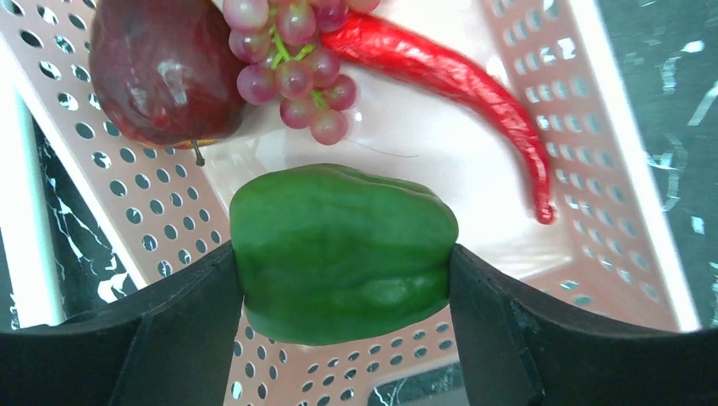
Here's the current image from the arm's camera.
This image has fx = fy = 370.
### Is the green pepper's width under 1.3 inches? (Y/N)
N

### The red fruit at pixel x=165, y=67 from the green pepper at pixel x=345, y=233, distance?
4.4 inches

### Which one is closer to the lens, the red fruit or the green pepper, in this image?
the green pepper

